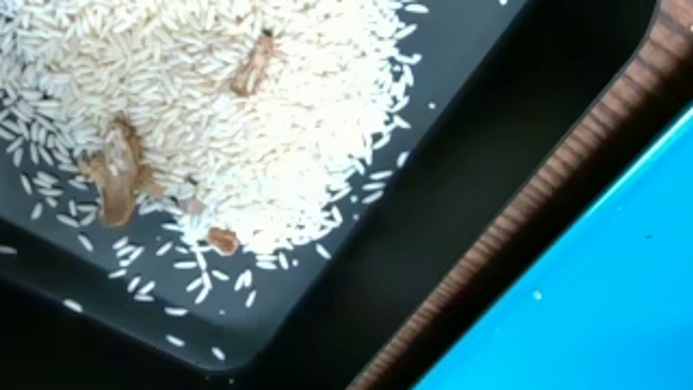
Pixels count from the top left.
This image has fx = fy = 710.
Input: Guess how far the point at (308, 176) is from the lens. A rough figure will do.
Output: From the lens, the point at (308, 176) is about 21 cm away.
Input: How far away does the point at (494, 96) sit from the point where this was shot? A rough figure will do.
Output: The estimated depth of the point at (494, 96) from the camera is 20 cm.
Input: how far between the point at (356, 79) and the point at (308, 176)
A rough figure will do.
Output: Measured in 3D, the distance from the point at (356, 79) to the point at (308, 176) is 3 cm.
Input: Estimate depth: the point at (44, 382). A rough figure will do.
Output: Measured from the camera, the point at (44, 382) is 20 cm away.
Input: Guess how far the point at (377, 163) is from the lens. A rough figure will do.
Output: In camera coordinates, the point at (377, 163) has a depth of 21 cm.
Input: How far is the point at (74, 107) from me, looking through this camera? A rough figure will do.
Output: The distance between the lens and the point at (74, 107) is 19 cm.
Input: What's the distance to the point at (356, 79) from the camera position? A rough figure will do.
Output: The estimated depth of the point at (356, 79) from the camera is 20 cm.
Input: Please tell me the depth of the point at (382, 100) as seen from the camera. A rough figure will do.
Output: Relative to the camera, the point at (382, 100) sits at a depth of 20 cm.
